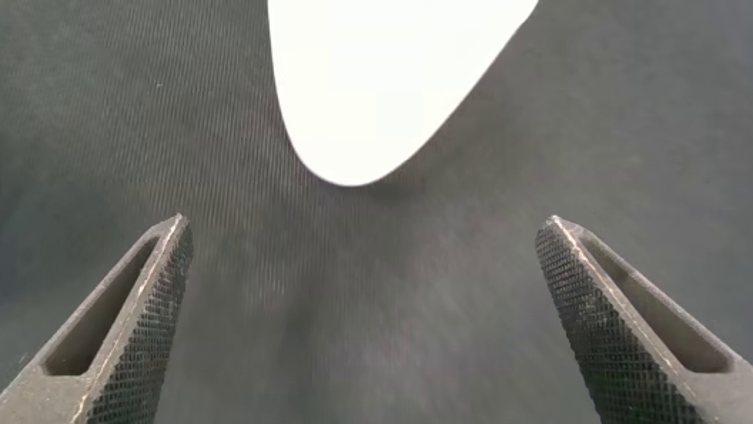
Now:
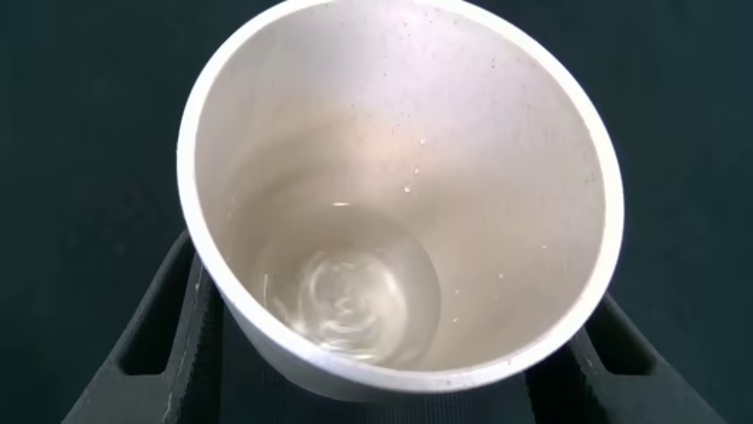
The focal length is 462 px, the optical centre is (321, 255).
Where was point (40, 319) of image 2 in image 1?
[91, 134]
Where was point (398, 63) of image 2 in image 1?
out of view
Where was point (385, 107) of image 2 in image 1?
out of view
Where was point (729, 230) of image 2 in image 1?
[704, 100]
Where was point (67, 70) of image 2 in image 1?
out of view
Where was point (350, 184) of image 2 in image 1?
out of view
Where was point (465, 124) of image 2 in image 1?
out of view
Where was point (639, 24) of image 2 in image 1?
out of view
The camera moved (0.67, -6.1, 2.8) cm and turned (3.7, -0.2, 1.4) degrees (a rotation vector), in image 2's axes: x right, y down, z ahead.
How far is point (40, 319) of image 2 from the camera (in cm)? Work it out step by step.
Same point in image 1: (91, 134)
Lens distortion: small
Corrected for the turn = (91, 134) rotated by (-3.7, 0.2, -1.4) degrees = (94, 171)
Parallax in y = 171 − 319 = -148 px
Pixels from centre = 171 − 255 = -84 px
Depth = (focal length × move down − pixels from centre × move ahead) / parallax = (462 × (-6.1) − (-84) × 2.8) / (-148) = (-2818.2 − (-235.2)) / (-148) = -2583 / (-148) = 17.5 cm
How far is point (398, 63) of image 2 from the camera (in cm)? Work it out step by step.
Same point in image 1: out of view, so can't triangulate
Estimated depth ≈ 10.0 cm
